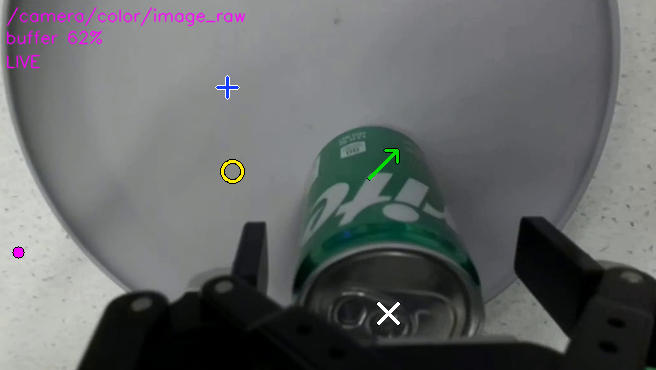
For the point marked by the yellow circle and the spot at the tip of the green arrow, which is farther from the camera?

the point marked by the yellow circle

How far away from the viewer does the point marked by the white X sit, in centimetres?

14.0 cm

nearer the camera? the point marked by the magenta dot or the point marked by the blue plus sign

the point marked by the blue plus sign

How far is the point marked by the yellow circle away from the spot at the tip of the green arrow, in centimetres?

8.7 cm

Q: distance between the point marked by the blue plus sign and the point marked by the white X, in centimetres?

12.9 cm

